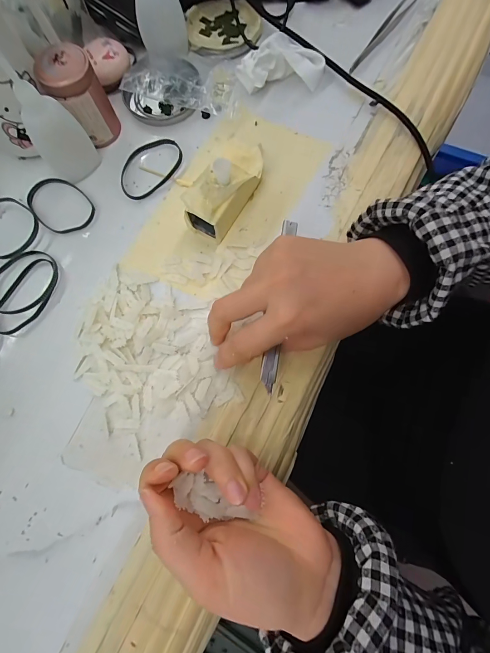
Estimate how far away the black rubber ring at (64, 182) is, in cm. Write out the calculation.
Endpoints: (28, 206), (94, 206)
True size: about 6.3 cm
Size in the image = 94 - 28 = 66 px
Focal length: about 310 px
Distance from the camera = focal length * true size / size in the image = 310 * 6.3 / 66 = 29.6 cm
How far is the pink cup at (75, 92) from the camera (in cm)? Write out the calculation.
Endpoints: (50, 45), (100, 148)
True size: about 10.4 cm
Size in the image = sqrt((100 - 50)^2 + (148 - 45)^2) = 114 px
Distance from the camera = focal length * true size / size in the image = 310 * 10.4 / 114 = 28.3 cm
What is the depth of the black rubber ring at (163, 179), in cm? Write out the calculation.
Endpoints: (121, 189), (178, 144)
True size: about 6.9 cm
Size in the image = sqrt((178 - 121)^2 + (189 - 144)^2) = 73 px
Distance from the camera = focal length * true size / size in the image = 310 * 6.9 / 73 = 29.3 cm
